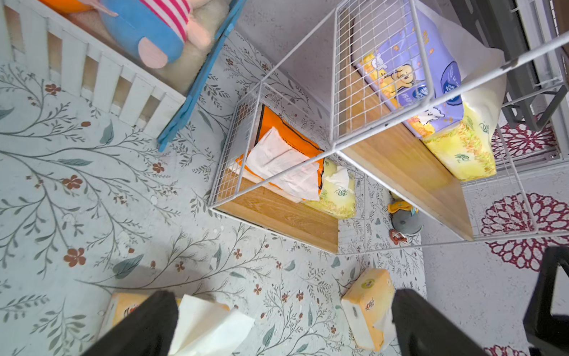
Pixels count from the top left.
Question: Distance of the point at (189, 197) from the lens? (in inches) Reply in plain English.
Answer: The estimated depth of the point at (189, 197) from the camera is 14 inches.

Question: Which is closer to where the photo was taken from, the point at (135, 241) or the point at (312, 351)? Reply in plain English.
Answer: Weighing the point at (135, 241) against the point at (312, 351) for camera distance, the nearer is the point at (135, 241).

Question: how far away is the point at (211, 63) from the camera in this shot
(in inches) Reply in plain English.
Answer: The depth of the point at (211, 63) is 12 inches.

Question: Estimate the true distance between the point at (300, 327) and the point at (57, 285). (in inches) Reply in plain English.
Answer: The point at (300, 327) and the point at (57, 285) are 13 inches apart.

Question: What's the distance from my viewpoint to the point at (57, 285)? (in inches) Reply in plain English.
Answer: The distance from the camera to the point at (57, 285) is 10 inches.

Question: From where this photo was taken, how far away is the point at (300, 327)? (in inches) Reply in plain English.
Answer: The range from the camera to the point at (300, 327) is 17 inches.

